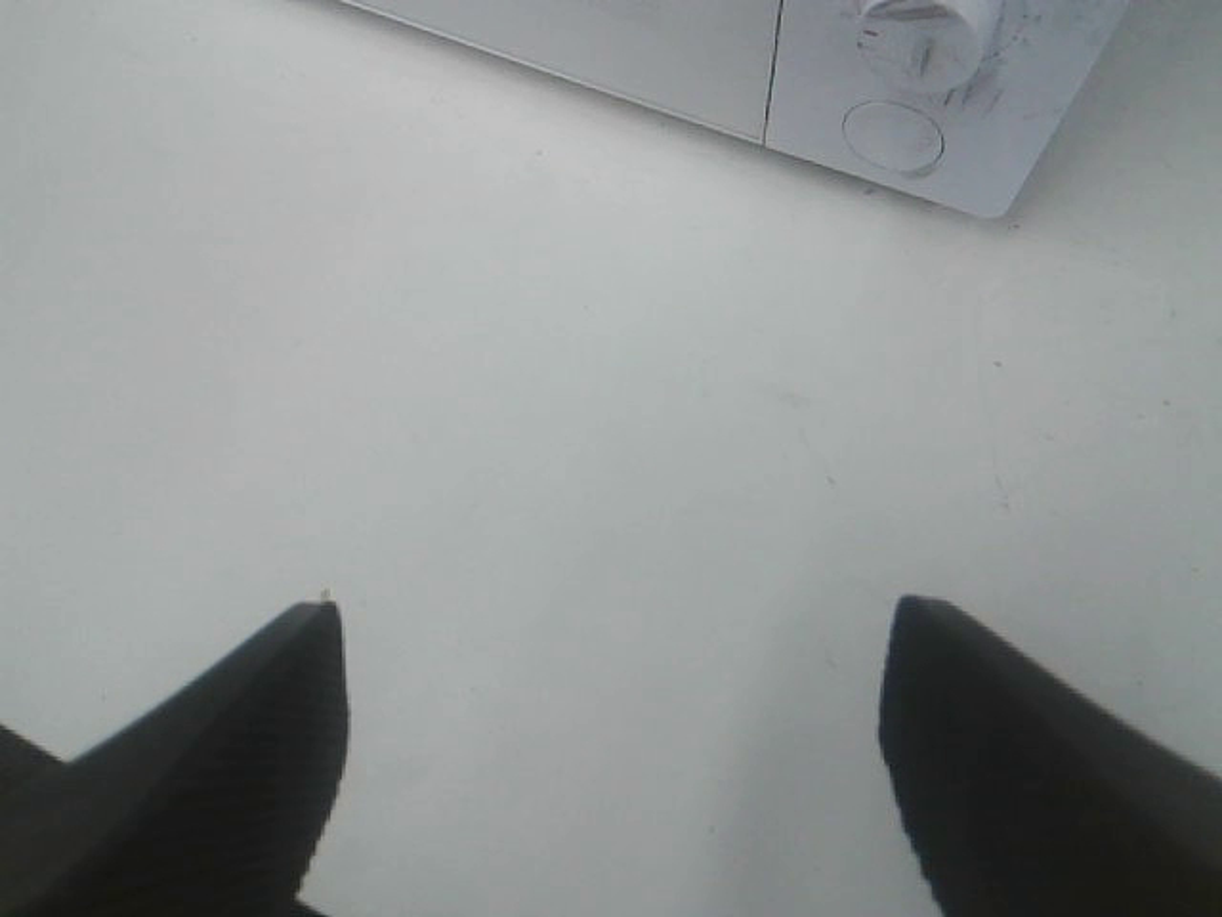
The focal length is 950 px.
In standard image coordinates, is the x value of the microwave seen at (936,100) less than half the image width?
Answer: no
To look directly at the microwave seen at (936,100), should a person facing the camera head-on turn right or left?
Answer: left
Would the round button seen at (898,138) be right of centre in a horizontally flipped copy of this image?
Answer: no
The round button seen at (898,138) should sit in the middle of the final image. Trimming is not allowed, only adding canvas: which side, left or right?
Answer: right
